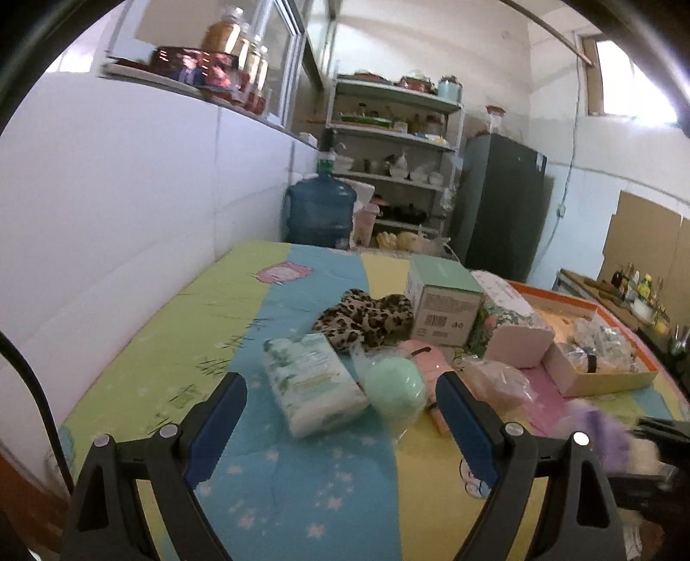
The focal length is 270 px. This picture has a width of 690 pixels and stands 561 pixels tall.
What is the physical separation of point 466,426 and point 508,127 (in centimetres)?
284.8

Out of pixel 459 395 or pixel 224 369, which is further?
pixel 224 369

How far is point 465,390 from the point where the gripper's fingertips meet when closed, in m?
0.062

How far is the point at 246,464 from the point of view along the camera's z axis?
132mm

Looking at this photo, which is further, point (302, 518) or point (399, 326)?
point (399, 326)

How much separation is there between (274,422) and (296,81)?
1318 millimetres

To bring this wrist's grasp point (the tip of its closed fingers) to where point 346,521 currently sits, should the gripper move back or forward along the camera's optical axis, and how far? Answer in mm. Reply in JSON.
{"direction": "back", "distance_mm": 23}

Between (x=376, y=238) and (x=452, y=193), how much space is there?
0.770 meters

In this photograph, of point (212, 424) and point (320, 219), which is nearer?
point (212, 424)

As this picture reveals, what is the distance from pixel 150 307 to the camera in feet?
0.819

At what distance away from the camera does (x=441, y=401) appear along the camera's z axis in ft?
0.337

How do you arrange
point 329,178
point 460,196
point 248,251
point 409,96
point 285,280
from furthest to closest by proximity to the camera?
point 460,196 > point 409,96 > point 329,178 > point 248,251 > point 285,280

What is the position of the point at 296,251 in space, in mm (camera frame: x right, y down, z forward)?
(-82, -87, 457)

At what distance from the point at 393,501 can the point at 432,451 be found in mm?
48

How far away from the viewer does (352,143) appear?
6.233 feet

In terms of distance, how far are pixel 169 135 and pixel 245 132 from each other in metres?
0.264

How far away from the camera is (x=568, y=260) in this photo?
145.1 cm

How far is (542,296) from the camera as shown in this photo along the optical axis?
377mm

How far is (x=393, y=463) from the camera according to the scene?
0.474ft

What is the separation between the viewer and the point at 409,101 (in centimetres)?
164.7

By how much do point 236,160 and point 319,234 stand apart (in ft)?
1.850

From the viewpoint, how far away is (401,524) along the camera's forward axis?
0.106 m

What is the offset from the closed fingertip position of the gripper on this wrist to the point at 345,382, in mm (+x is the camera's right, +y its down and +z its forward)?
(2, 19, 40)

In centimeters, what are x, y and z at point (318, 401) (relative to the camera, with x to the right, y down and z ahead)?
(-1.5, 6.2, 15.5)

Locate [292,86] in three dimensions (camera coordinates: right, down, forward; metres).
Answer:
(-0.227, -0.973, 0.888)

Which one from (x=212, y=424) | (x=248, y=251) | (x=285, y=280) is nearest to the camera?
(x=212, y=424)

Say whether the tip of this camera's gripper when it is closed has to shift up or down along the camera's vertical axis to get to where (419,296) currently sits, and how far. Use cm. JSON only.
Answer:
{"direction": "up", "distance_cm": 3.9}
